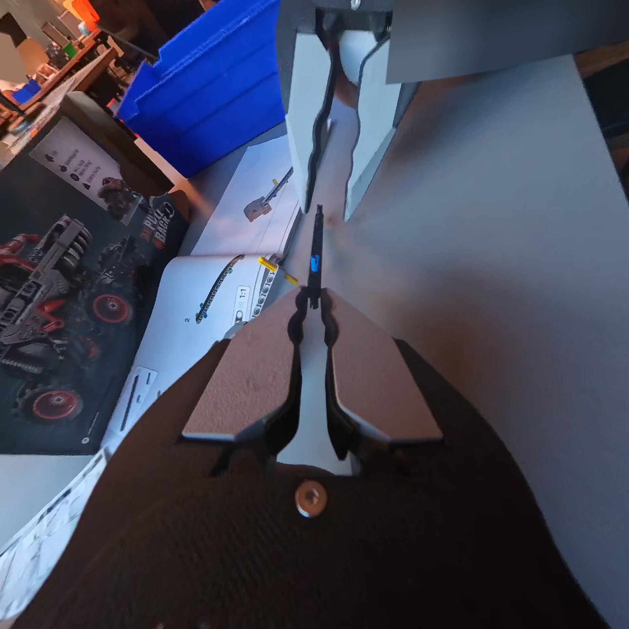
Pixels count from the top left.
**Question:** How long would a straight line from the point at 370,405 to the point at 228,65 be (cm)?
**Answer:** 39.8 centimeters.

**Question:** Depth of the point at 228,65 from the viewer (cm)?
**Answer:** 29.9 centimeters.

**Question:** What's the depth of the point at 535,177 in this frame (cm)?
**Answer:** 17.9 centimeters.

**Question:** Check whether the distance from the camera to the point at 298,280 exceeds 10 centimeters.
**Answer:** Yes.

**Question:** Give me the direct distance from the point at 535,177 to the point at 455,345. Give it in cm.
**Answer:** 13.3 centimeters.

